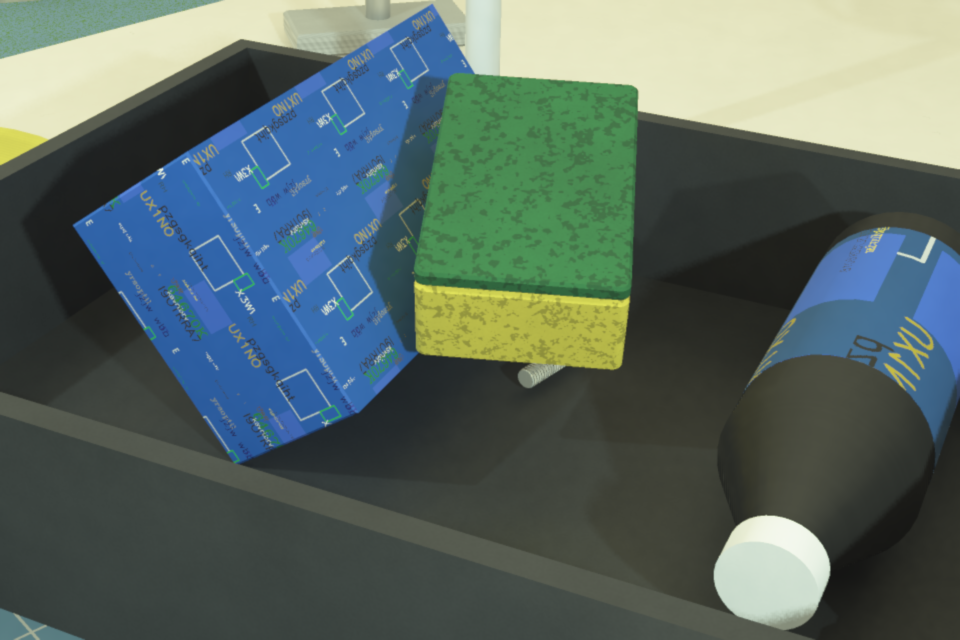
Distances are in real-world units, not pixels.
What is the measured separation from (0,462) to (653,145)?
12.04 inches

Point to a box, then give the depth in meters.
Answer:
(290, 243), 0.484 meters

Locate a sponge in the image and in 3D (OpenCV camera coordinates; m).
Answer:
(529, 222), at (0.016, -0.032, 0.488)

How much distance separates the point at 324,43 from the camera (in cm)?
88.8

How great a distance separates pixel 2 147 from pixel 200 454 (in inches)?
14.82

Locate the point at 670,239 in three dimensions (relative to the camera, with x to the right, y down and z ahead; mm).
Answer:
(81, -34, 631)

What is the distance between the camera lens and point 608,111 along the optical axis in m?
0.529

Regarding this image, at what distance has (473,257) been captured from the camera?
476 millimetres

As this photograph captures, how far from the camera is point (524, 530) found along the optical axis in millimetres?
488

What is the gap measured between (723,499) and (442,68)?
0.675ft

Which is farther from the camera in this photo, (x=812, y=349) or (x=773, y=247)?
(x=773, y=247)

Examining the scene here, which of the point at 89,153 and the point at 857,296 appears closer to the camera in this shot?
the point at 857,296

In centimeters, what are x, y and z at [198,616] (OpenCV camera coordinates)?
(-7.9, 8.3, 41.5)

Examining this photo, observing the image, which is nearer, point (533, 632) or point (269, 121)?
point (533, 632)

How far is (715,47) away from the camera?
92.2 centimetres

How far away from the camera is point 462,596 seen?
14.44 inches

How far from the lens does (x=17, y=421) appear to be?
0.411 m

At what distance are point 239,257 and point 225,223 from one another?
0.039 ft

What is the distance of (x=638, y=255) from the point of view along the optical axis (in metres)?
0.641
